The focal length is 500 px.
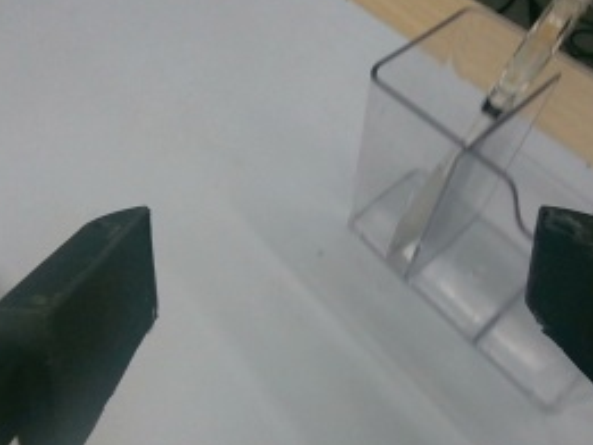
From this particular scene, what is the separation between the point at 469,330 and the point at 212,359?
11.6 cm

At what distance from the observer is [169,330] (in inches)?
8.93

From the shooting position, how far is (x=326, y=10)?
350 millimetres

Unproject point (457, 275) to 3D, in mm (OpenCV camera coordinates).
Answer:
(71, 23, 219)

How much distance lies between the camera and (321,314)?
0.760 ft

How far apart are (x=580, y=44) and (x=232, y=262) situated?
1.351 meters

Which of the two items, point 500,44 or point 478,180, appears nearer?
point 478,180

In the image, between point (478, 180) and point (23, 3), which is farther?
point (23, 3)

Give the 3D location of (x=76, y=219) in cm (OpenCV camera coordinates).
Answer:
(-11.4, -0.2, 25.7)

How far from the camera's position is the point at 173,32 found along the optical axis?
33.4 centimetres

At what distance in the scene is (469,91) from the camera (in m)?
0.201

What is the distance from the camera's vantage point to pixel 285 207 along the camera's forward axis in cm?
26.2

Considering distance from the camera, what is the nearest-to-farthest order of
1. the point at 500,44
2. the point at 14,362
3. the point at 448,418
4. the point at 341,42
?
the point at 14,362 < the point at 500,44 < the point at 448,418 < the point at 341,42

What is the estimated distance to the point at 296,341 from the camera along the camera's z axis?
225 mm

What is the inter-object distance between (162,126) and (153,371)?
0.471 feet

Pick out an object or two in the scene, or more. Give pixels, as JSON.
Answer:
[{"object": "clear plastic holder", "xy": [453, 214]}, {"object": "thin clear stick", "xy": [537, 44]}]

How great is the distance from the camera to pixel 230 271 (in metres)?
0.242

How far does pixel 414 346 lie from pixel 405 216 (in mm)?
62
